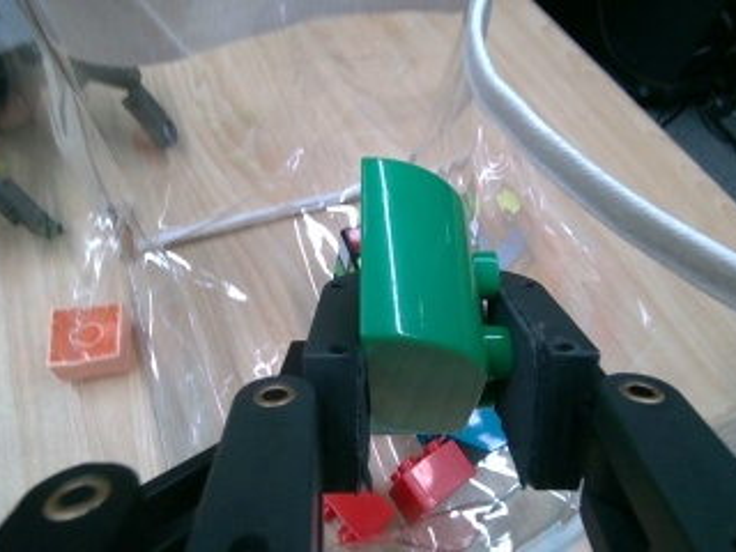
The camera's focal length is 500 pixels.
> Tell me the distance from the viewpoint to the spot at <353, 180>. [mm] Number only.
359
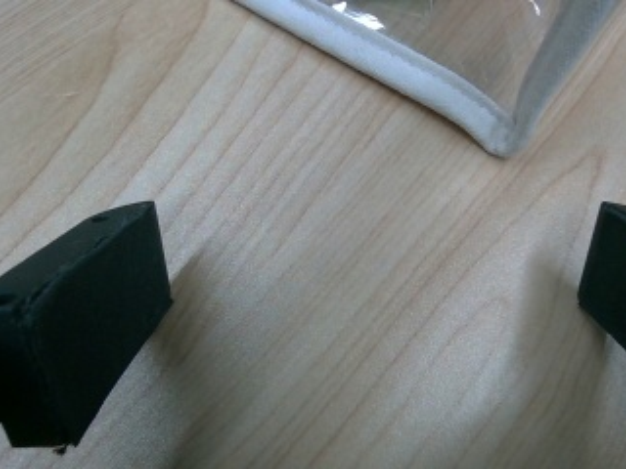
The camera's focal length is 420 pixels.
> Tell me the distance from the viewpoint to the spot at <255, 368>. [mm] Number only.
90
